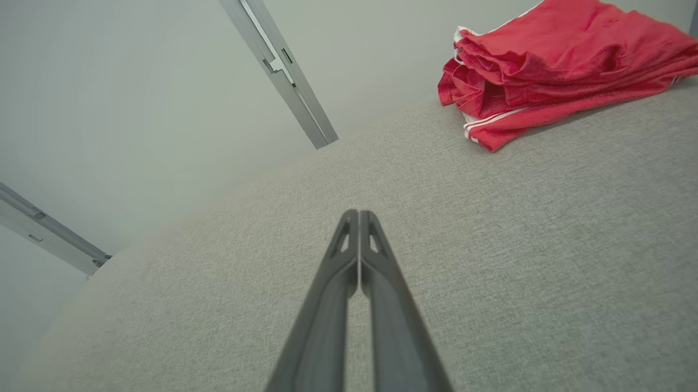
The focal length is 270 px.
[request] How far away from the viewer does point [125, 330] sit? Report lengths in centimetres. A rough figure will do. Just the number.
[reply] 32
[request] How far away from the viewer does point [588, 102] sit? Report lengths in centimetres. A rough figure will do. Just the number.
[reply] 23
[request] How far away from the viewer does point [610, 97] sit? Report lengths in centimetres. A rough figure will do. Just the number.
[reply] 23
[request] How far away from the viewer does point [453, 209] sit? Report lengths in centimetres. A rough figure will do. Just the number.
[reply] 23
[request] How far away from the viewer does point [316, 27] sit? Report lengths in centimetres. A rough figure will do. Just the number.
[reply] 60
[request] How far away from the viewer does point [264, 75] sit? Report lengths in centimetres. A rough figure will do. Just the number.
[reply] 66
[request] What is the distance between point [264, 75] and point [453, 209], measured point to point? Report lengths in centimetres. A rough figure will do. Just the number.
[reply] 61
